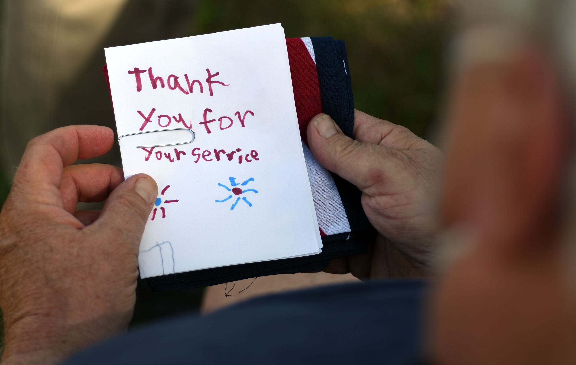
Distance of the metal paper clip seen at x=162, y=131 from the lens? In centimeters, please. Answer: 30.7 cm.
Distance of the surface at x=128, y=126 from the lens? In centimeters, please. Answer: 30.5 cm.
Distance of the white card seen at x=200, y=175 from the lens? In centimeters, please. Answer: 30.8 cm.
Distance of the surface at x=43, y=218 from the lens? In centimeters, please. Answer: 27.9 cm.
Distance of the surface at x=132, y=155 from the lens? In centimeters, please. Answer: 30.6 cm.
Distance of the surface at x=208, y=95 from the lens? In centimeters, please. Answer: 31.0 cm.
